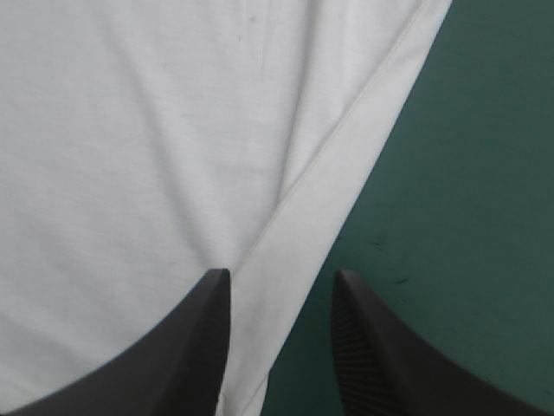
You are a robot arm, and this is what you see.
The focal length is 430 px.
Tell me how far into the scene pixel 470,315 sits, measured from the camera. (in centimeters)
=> 22.7 cm
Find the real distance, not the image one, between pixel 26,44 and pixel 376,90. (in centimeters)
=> 21.9 cm
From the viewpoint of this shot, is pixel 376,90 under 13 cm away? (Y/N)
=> N
